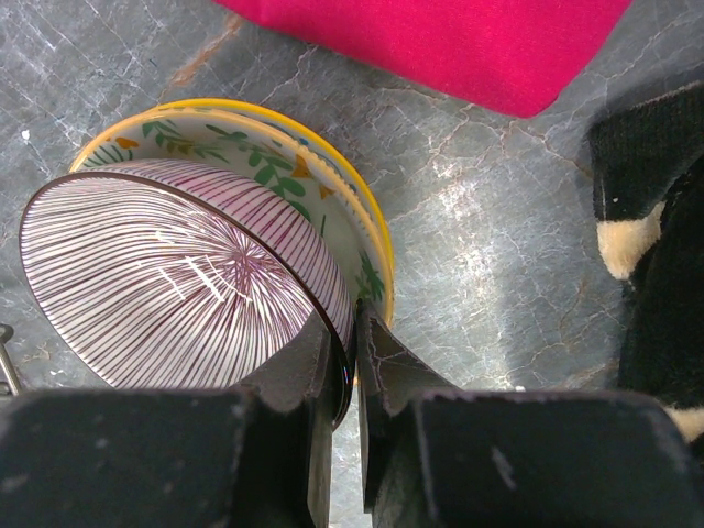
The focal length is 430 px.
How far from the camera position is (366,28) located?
146 millimetres

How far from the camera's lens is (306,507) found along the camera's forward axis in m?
0.063

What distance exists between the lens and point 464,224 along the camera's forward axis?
0.204m

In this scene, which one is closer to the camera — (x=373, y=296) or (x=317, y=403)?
(x=317, y=403)

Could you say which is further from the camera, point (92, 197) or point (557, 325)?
point (557, 325)

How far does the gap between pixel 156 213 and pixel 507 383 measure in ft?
0.667

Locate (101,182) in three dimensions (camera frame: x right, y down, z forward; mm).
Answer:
(-67, -22, 115)

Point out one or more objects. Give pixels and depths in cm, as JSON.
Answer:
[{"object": "purple-striped bowl", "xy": [165, 286], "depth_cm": 15.7}, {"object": "yellow-rimmed leaf-pattern bowl", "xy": [275, 143], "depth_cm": 11.8}]

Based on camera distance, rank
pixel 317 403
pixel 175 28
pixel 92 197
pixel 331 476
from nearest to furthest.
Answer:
pixel 317 403 < pixel 92 197 < pixel 175 28 < pixel 331 476

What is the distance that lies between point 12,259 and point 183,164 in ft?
0.621

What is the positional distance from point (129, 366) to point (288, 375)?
0.099 metres

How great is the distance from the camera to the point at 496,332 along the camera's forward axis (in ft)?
0.753

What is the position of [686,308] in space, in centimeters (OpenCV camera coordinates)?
(12.1, 1.6, 15.3)

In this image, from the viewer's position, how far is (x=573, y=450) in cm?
3.1

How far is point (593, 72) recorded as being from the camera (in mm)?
170

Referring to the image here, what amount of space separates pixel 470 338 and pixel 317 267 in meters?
0.147

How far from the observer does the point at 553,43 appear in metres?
0.135

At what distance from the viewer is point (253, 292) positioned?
0.163 m
